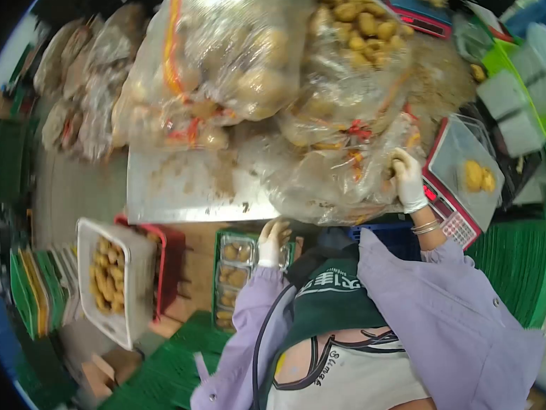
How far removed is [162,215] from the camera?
617mm

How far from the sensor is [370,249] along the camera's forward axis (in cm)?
37.7

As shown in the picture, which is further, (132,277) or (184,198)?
(132,277)

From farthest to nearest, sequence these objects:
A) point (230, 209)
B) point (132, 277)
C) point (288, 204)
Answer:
point (132, 277) > point (230, 209) > point (288, 204)

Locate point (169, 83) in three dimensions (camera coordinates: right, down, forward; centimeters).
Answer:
(-16.0, -18.3, 26.3)

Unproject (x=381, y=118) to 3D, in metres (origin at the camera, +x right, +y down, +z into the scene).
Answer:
(0.253, -0.209, 0.437)

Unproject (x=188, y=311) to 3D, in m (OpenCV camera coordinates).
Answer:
(-0.642, 0.775, 1.378)

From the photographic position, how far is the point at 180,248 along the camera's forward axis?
4.170ft

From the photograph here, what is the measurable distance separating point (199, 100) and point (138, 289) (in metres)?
0.984

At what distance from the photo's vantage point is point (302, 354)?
0.668 ft

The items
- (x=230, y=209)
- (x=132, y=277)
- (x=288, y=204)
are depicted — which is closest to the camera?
(x=288, y=204)

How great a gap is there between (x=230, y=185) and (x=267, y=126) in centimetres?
19.4

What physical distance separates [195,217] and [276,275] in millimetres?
306

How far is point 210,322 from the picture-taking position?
3.555 ft

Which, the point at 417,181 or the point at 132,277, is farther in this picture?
the point at 132,277

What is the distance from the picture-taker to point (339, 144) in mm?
480

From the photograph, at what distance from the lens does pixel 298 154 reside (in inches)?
21.80

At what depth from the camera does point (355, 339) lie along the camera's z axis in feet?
0.659

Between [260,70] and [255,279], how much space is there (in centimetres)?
37.8

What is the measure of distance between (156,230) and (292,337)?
1.042 meters

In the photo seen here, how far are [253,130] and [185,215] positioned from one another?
0.315m

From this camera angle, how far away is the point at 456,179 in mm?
408

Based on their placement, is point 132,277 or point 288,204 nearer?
point 288,204
